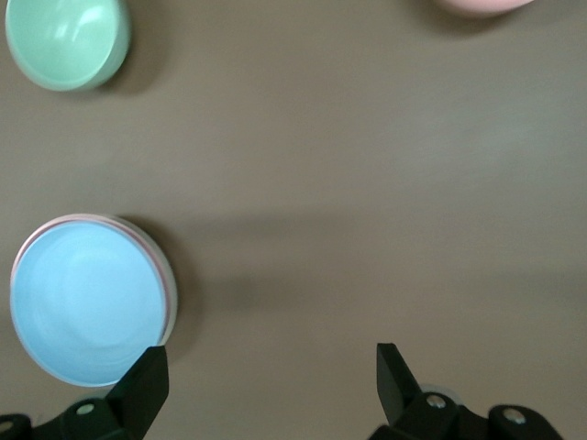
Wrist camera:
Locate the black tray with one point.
This photo doesn't show any black tray.
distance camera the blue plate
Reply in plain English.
The range from the camera to the blue plate is 433 mm.
